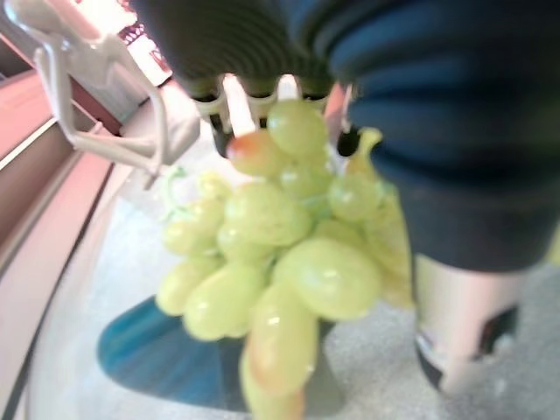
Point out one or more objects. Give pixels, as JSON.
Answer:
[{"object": "grapes", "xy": [281, 253]}]

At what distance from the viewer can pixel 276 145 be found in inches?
4.20

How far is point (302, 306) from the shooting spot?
0.319 feet

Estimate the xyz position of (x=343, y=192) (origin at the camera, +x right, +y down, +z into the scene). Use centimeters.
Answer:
(2.2, -1.3, 10.7)

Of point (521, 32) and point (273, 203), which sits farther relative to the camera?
point (273, 203)

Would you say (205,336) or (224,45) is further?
(205,336)

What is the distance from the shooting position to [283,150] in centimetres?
10.6

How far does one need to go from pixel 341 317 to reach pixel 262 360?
0.098 feet

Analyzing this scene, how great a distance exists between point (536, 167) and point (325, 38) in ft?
0.132

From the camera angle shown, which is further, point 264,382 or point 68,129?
point 68,129

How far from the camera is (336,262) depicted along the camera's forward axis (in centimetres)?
9.6

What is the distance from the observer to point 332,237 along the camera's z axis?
0.361 ft

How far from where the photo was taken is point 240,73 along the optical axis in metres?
0.075

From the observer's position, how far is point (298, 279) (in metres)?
0.099

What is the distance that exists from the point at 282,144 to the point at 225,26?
5.0 cm

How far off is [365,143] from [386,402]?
0.322ft

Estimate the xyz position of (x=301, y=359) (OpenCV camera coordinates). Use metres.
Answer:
(0.005, 0.044, 0.090)

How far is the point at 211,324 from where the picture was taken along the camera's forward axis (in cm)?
10.9
